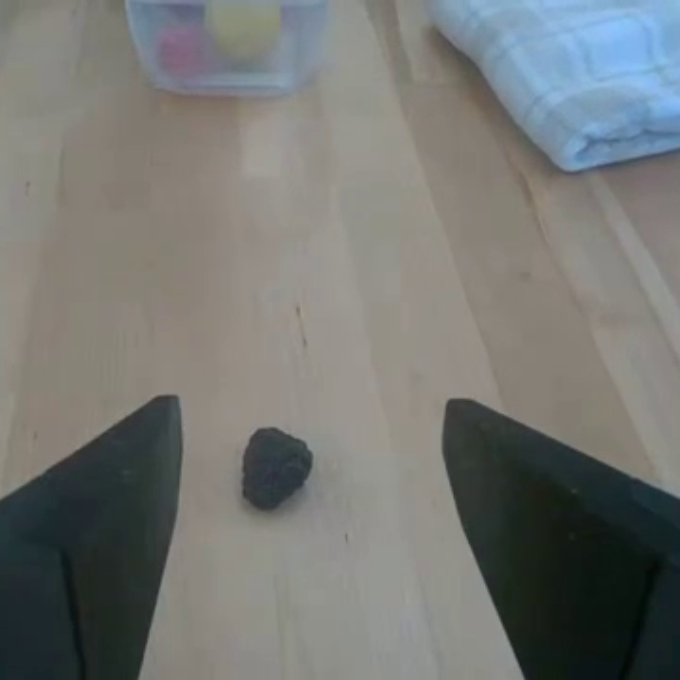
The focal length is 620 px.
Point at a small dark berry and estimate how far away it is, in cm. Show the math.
Pixel: (278, 469)
Endpoints: (254, 507), (290, 434)
Size in the image = √((290 − 254)² + (507 − 434)²) = 81 px
Real size ≈ 2.7 cm
Distance = focal length × real size ÷ size in the image = 620 × 2.7 ÷ 81 = 20.7 cm
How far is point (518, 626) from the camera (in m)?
0.08
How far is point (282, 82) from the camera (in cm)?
34.8
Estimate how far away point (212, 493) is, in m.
0.21
